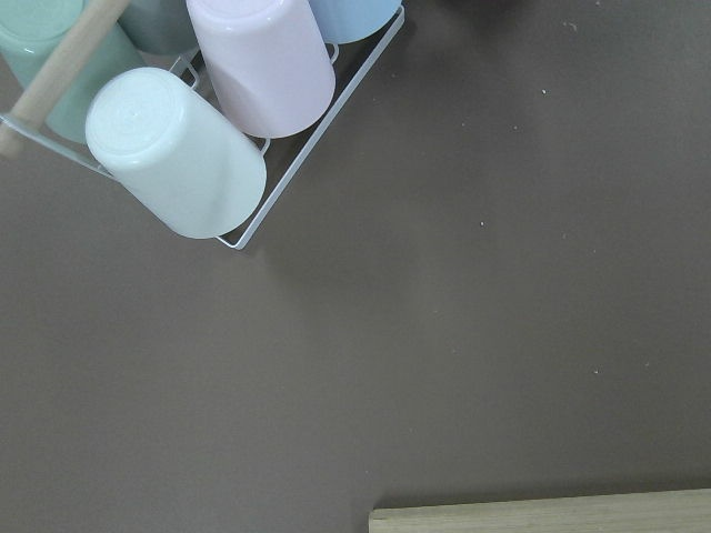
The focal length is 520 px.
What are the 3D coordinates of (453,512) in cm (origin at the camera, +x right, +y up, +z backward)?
(7.0, -17.4, -36.9)

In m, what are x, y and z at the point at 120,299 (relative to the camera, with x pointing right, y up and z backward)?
(-0.190, -0.024, -0.416)

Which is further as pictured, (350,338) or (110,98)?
(350,338)

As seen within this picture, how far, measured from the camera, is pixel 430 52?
1.326ft

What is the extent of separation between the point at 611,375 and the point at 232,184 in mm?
292

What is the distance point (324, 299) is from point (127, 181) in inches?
6.94

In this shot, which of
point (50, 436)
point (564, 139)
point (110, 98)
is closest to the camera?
point (110, 98)

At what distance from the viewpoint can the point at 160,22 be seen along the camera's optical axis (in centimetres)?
30.9

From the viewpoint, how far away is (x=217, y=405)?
0.40m

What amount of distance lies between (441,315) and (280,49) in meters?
0.22

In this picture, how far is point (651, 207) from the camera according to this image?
37.6 cm

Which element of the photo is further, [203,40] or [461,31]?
[461,31]

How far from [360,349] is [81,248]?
24.4 cm

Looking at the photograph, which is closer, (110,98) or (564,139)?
(110,98)

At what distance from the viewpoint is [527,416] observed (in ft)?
1.23

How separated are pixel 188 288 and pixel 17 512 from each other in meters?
0.23

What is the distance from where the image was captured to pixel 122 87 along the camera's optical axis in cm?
25.8

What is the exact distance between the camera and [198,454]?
39.9 cm

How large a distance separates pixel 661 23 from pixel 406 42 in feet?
0.63

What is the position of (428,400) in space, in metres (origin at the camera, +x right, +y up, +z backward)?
(0.053, -0.097, -0.383)

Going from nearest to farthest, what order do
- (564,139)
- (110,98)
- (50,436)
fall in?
(110,98) → (564,139) → (50,436)

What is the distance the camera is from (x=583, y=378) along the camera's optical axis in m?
0.37

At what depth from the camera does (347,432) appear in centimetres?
38.8
